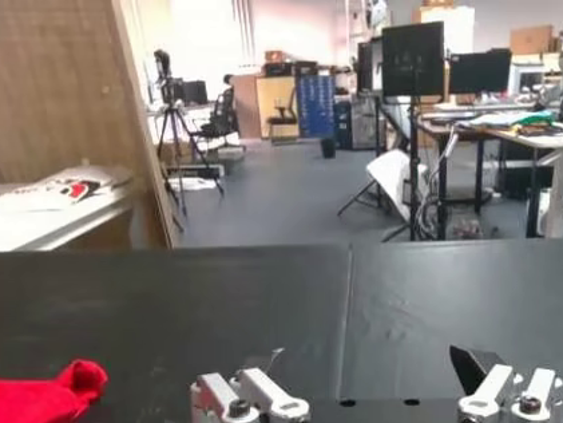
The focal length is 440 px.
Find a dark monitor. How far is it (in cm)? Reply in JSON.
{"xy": [478, 68], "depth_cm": 368.2}
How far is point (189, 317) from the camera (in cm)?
48.7
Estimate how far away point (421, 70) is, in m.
2.083
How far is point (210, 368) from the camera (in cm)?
40.0
